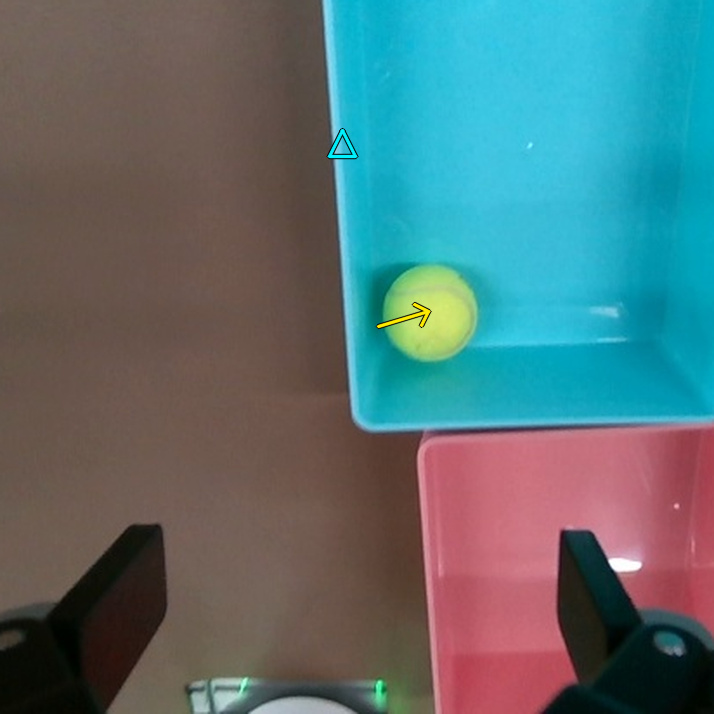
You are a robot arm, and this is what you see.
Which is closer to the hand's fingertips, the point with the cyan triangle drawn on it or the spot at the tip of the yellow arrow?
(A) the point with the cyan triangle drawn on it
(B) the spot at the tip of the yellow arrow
(A)

